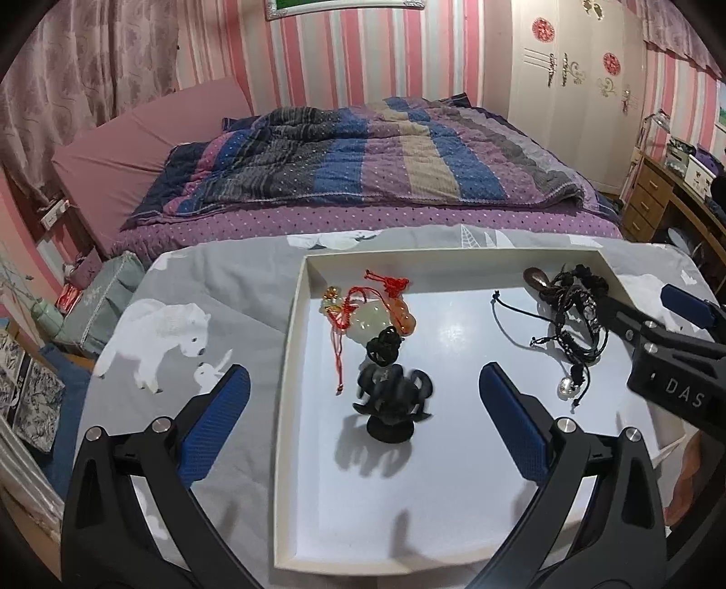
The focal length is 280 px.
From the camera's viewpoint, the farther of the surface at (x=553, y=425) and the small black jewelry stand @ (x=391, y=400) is the small black jewelry stand @ (x=391, y=400).
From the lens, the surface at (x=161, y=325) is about 23.7 cm away.
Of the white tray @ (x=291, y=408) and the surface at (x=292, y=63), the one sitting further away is the surface at (x=292, y=63).
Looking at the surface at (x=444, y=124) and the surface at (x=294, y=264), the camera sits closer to the surface at (x=294, y=264).
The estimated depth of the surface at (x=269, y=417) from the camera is 17.9 cm.
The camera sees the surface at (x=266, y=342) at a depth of 22.3 cm.
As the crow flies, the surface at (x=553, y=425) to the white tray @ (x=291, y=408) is 15.0 cm.
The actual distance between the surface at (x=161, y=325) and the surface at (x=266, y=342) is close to 13.1 cm.
